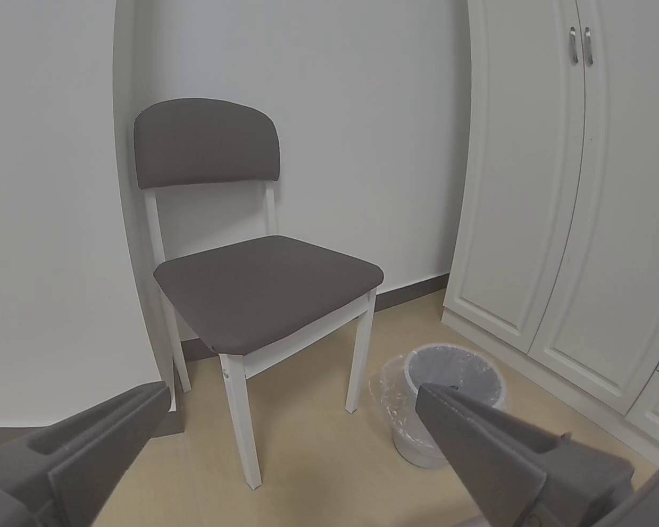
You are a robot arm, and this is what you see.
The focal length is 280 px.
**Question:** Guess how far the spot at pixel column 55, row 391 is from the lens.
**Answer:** Estimated at 15.4 in.

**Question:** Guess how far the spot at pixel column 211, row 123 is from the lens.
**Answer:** Estimated at 22.0 in.

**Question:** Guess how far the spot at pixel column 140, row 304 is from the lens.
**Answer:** Estimated at 17.5 in.

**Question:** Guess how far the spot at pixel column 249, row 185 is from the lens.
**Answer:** Estimated at 29.6 in.

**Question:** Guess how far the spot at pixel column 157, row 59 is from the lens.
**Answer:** Estimated at 19.8 in.

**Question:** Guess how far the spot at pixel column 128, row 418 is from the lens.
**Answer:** Estimated at 2.4 in.

